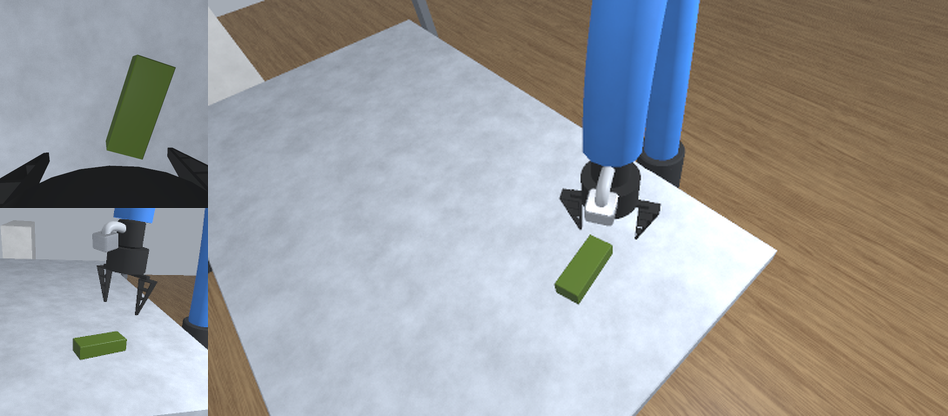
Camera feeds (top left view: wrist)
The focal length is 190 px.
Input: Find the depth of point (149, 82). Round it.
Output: 18cm.
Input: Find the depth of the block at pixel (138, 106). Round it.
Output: 19cm.
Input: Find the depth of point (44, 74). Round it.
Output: 21cm.
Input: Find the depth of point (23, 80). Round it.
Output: 21cm.
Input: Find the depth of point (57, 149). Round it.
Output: 22cm.
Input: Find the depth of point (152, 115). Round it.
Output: 19cm.
